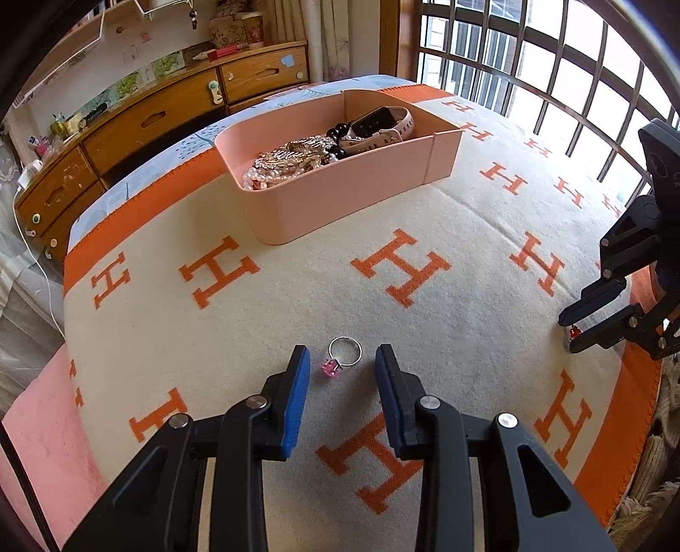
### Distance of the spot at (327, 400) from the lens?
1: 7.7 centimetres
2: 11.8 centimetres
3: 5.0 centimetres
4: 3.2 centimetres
2: 11.8 centimetres

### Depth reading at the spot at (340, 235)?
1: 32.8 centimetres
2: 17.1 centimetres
2: 17.1 centimetres

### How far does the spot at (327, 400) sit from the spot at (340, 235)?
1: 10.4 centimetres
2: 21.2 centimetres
1: 10.4 centimetres

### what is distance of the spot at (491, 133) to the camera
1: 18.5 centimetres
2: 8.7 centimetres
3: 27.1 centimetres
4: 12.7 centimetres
3: 27.1 centimetres

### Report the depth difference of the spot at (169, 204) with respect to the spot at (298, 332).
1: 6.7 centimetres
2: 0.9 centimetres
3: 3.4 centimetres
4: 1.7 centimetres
1: 6.7 centimetres

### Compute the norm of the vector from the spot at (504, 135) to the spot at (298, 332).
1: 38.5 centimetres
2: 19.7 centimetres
1: 38.5 centimetres

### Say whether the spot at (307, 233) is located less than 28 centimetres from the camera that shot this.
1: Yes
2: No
1: Yes

